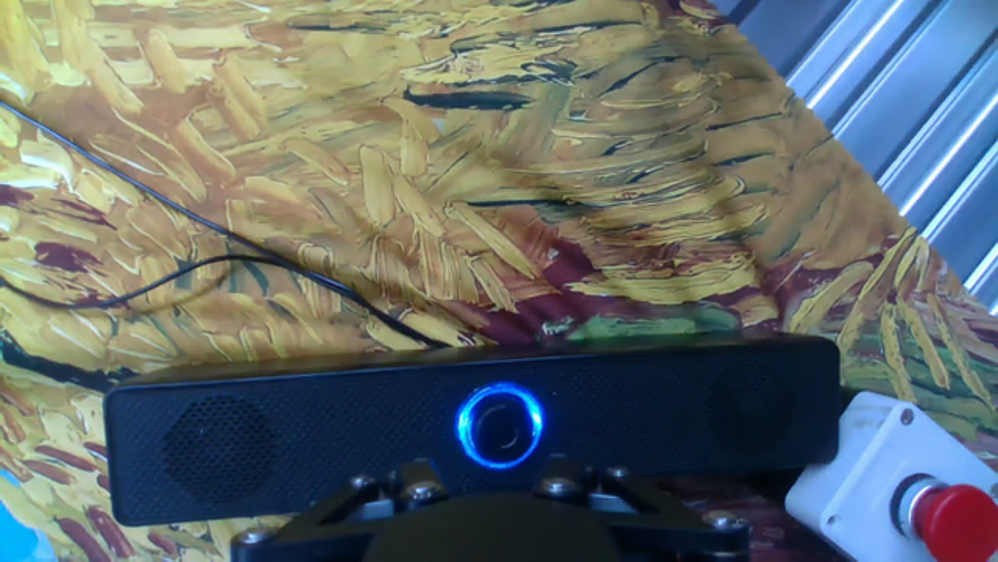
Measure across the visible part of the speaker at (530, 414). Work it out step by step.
True size ≈ 31.8 cm
Edges: (109, 451), (837, 388)
Size in the image = sqrt((837 - 109)^2 + (451 - 388)^2) = 731 px
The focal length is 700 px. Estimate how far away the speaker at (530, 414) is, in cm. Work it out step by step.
Depth = focal length * true size / size in the image = 700 * 31.8 / 731 = 30.5 cm
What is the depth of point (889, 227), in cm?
39.6
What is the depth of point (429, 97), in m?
0.357
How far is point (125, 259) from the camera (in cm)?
33.5
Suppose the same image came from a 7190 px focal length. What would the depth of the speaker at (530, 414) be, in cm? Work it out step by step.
Depth = focal length * true size / size in the image = 7190 * 31.8 / 731 = 312.8 cm
